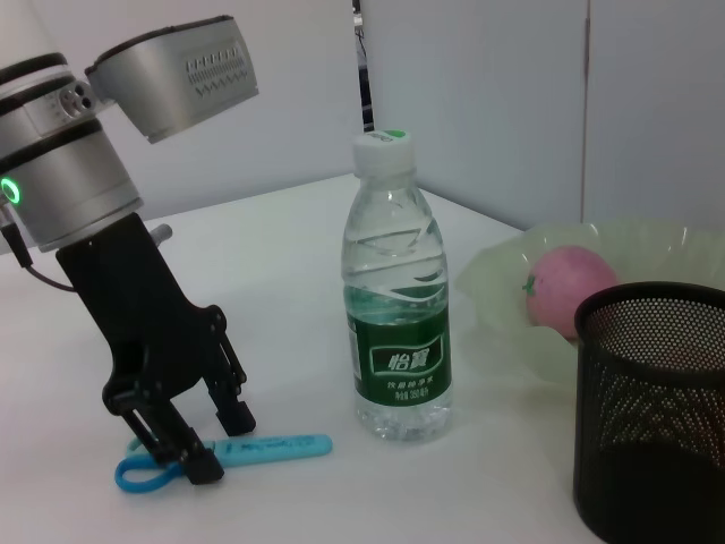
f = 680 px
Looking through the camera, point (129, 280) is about 339 mm away.
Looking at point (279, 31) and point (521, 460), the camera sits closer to point (521, 460).
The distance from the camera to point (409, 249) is 359 mm.
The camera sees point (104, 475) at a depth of 404 mm.
